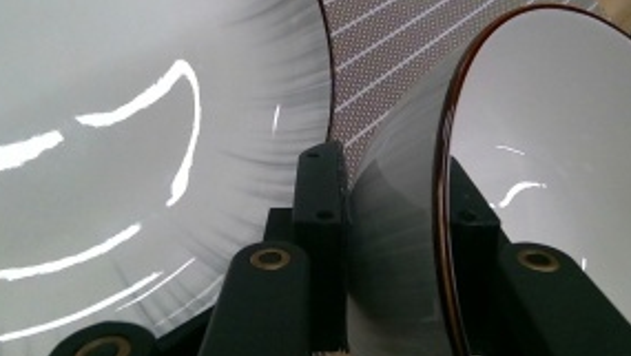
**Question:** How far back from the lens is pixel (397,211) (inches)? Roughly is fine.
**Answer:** 3 inches

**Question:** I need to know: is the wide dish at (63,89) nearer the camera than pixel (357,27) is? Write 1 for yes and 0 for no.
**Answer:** 1

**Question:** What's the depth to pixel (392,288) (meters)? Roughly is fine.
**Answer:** 0.08 meters

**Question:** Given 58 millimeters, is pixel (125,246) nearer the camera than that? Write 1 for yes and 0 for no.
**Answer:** 0

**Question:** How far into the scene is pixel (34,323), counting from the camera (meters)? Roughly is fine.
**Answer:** 0.12 meters

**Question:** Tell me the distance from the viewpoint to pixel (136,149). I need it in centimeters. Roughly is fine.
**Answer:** 14 centimeters

